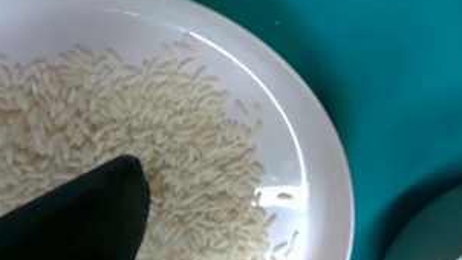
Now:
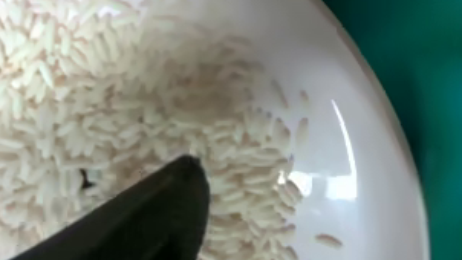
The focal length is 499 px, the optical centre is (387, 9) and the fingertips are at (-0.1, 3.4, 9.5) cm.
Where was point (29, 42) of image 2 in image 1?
[67, 106]
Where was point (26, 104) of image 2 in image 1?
[72, 148]
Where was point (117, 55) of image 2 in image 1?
[131, 104]
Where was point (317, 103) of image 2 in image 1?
[266, 108]
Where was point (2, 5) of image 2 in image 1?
[41, 85]
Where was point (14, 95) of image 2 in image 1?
[62, 144]
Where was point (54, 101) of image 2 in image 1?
[92, 142]
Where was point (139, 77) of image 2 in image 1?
[148, 115]
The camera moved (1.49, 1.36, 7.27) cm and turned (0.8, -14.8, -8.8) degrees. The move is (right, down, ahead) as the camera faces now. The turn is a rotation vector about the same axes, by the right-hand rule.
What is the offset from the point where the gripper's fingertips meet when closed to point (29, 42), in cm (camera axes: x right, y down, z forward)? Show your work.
Same point in image 1: (67, 106)
Lens distortion: small
Without the rotation = (67, 106) rotated by (-0.8, 14.8, 8.8) degrees = (216, 66)
Shift in x = 216 − 29 = 187 px
Pixels from centre = 216 − 387 = -171 px
Depth = (focal length × move right − pixels from centre × move ahead) ÷ shift = (499 × 1.49 − (-171) × 7.27) ÷ 187 = (743.51 − (-1243.17)) ÷ 187 = 1986.68 ÷ 187 = 10.6 cm
Right of the camera = (x − centre x) × depth ÷ focal length = (29 − 387) × 10.6 ÷ 499 = -7.6 cm
Down from the camera = (y − centre y) × depth ÷ focal length = (42 − 9) × 10.6 ÷ 499 = 0.7 cm
Offset = (right, down, depth) − fingertips = (-7.6, 0.7, 10.6) − (-0.1, 3.4, 9.5) = (-7.5, -2.7, 1.1) cm
Is that point where the fingertips would close? no
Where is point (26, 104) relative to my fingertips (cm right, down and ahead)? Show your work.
Same point in image 1: (72, 148)
Lens distortion: small
Without the rotation = (72, 148) rotated by (-0.8, 14.8, 8.8) degrees = (214, 104)
Shift in x = 214 − 26 = 188 px
Pixels from centre = 214 − 387 = -173 px
Depth = (focal length × move right − pixels from centre × move ahead) ÷ shift = (499 × 1.49 − (-173) × 7.27) ÷ 188 = (743.51 − (-1257.71)) ÷ 188 = 2001.22 ÷ 188 = 10.6 cm
Right of the camera = (x − centre x) × depth ÷ focal length = (26 − 387) × 10.6 ÷ 499 = -7.7 cm
Down from the camera = (y − centre y) × depth ÷ focal length = (104 − 9) × 10.6 ÷ 499 = 2.0 cm
Offset = (right, down, depth) − fingertips = (-7.7, 2.0, 10.6) − (-0.1, 3.4, 9.5) = (-7.6, -1.4, 1.1) cm
Is that point where the fingertips would close? no
